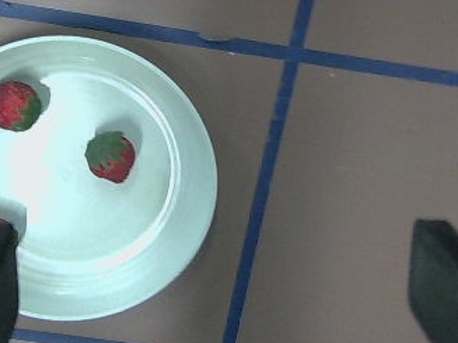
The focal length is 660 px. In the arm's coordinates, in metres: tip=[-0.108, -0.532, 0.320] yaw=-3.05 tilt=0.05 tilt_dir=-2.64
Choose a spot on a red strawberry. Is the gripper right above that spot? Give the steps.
Red strawberry: pixel (108, 150)
Where the gripper would land: (173, 58)
Error right in the image: about -0.043 m
Error up in the image: about -0.056 m
Image right, in the arm's axes = (cos(yaw), sin(yaw)) = (cos(-3.05), sin(-3.05)) = (-0.996, -0.091)
Image up, in the arm's axes = (-sin(yaw), cos(yaw)) = (0.091, -0.996)
Move = error right * image right + error up * image up = -0.043 * (-0.996, -0.091) + (-0.056) * (0.091, -0.996) = (0.038, 0.060) m
Target = tip + move = (-0.108, -0.532) + (0.038, 0.060) = (-0.070, -0.472) m
Distance to move = sqrt(0.038^2 + 0.060^2) = 0.071 m
Lined up (within 0.02 m)? 0.071 >= 0.02, so no
